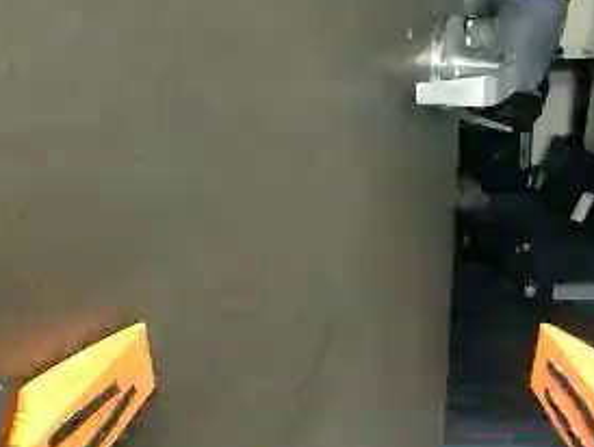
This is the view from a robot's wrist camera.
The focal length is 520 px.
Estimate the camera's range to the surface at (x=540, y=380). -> 17 cm
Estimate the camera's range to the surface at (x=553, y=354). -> 16 cm
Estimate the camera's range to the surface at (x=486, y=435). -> 129 cm
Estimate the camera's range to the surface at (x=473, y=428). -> 132 cm
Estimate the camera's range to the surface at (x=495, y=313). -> 177 cm
